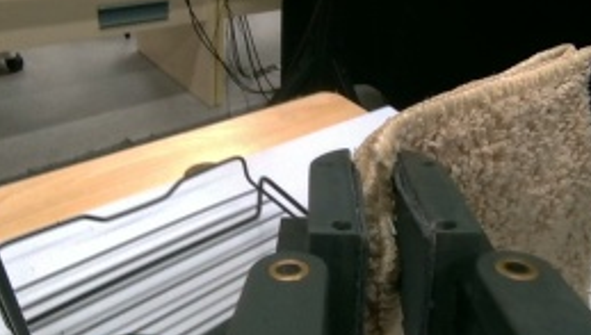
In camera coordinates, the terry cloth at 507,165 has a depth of 12.8 centimeters.
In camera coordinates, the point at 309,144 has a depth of 54.1 centimeters.
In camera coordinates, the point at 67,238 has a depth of 39.3 centimeters.
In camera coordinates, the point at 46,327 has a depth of 32.8 centimeters.
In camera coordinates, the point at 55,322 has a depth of 33.2 centimeters.
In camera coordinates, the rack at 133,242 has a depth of 39.5 centimeters.
